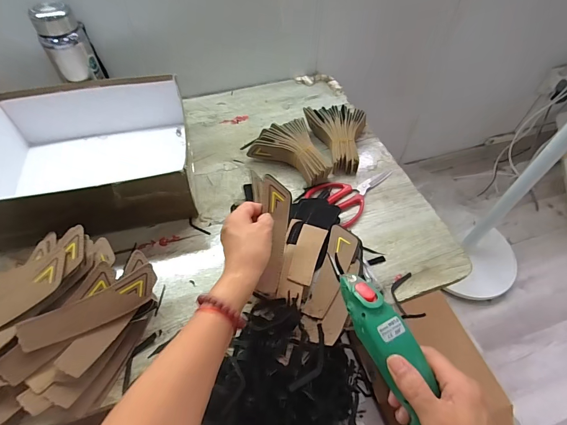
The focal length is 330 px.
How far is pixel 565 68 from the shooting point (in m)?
1.18

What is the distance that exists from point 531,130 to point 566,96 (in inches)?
6.01

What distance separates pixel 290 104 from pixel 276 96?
49 mm

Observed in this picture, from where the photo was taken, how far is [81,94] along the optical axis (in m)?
0.65

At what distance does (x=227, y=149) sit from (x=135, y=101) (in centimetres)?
21.1

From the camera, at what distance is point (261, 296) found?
0.46 meters

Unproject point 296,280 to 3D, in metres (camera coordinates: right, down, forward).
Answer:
(0.018, 0.099, 0.471)

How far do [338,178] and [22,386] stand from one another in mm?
555

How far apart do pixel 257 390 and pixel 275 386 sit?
0.02 m

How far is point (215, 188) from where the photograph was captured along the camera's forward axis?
2.016ft

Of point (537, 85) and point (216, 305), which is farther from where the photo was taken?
point (537, 85)

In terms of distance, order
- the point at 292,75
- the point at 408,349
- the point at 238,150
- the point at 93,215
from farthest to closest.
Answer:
the point at 292,75 → the point at 238,150 → the point at 93,215 → the point at 408,349

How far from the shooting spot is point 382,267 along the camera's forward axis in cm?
51.9

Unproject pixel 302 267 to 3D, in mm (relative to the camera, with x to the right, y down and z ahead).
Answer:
(28, 82, 483)

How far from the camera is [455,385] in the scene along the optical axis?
0.28 m

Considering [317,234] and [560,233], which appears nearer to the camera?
[317,234]

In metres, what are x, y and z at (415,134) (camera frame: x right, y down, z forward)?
(0.514, -0.305, 1.268)

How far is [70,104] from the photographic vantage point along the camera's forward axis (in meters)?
0.66

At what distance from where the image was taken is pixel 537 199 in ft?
4.46

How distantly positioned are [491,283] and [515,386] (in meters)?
0.30

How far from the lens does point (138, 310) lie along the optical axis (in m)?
0.42

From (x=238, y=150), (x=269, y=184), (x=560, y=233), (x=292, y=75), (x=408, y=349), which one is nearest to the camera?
(x=408, y=349)

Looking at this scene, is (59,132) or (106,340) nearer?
(106,340)
